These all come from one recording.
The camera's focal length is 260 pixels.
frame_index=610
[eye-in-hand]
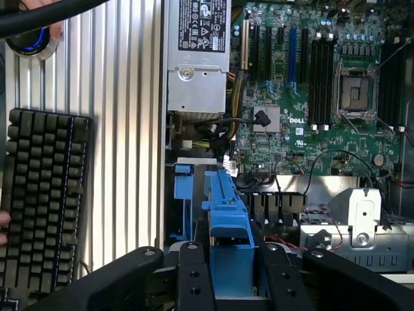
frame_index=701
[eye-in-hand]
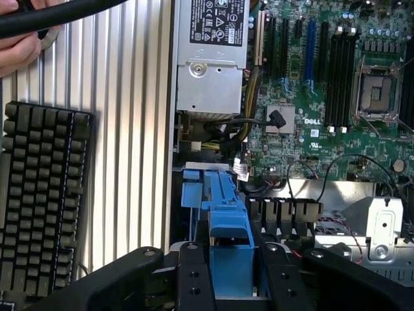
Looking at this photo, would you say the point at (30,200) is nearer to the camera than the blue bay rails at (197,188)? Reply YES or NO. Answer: NO
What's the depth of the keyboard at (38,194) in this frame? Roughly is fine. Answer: The keyboard at (38,194) sits about 38 cm away.
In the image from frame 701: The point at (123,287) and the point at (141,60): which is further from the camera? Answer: The point at (141,60) lies farther out.
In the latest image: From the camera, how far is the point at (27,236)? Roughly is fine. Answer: About 38 cm from the camera.
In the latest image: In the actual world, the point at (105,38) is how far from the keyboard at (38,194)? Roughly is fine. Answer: approx 26 cm
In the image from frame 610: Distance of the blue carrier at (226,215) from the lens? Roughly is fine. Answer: Looks like 12 cm.
